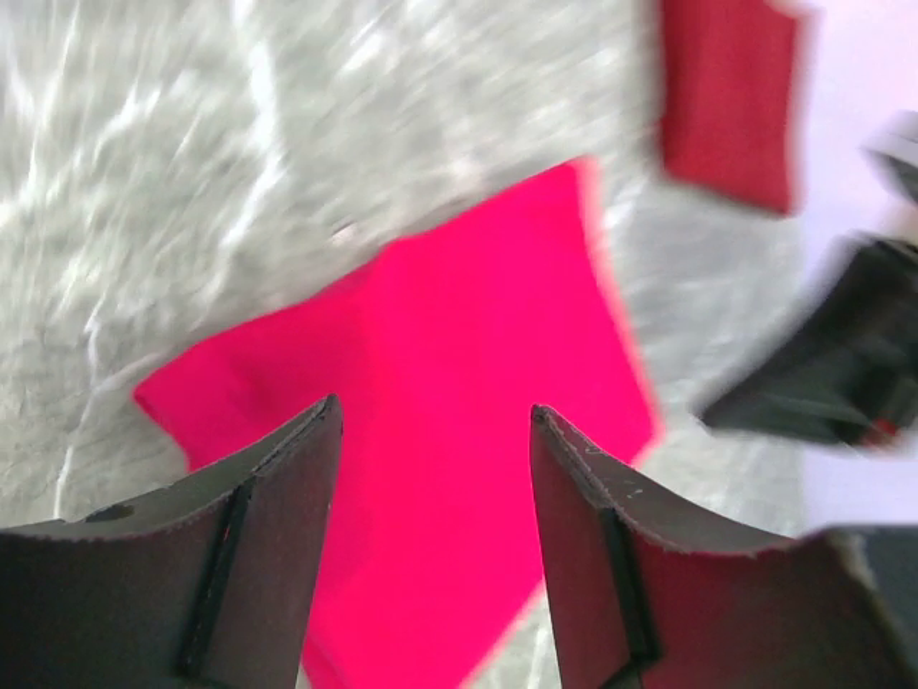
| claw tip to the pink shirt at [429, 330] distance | 4.9in. |
